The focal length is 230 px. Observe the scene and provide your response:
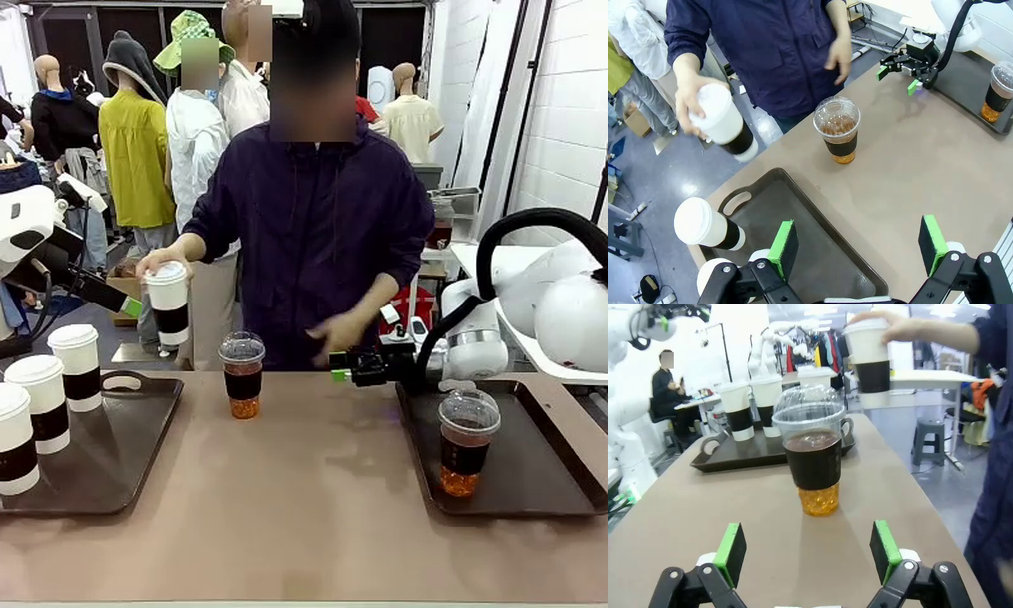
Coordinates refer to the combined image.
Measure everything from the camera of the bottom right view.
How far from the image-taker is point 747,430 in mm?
646

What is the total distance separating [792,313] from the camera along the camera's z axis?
14.578 feet

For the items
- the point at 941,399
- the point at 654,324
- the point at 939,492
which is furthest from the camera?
the point at 941,399

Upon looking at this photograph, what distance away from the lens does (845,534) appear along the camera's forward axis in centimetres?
28.8

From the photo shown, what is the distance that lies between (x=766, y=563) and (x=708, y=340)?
2684 mm

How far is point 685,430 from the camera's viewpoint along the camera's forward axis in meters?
2.903

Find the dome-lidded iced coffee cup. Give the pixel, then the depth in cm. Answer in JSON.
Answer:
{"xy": [814, 453], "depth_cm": 26.7}

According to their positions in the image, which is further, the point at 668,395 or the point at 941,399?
the point at 941,399

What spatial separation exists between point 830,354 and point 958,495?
124.63 inches

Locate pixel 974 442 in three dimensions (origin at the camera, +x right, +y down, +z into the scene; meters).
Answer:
(1.943, -0.234, 2.240)

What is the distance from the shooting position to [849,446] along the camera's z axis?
0.466 metres

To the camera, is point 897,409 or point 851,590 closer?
point 851,590

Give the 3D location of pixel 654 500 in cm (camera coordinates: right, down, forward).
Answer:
(-34.7, 8.5, 41.9)

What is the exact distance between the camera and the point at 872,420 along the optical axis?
11.487ft

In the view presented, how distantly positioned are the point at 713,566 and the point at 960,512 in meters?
1.780

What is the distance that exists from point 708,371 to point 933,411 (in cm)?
357.0

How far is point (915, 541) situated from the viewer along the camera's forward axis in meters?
0.255

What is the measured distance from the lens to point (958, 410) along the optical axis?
1.878 m
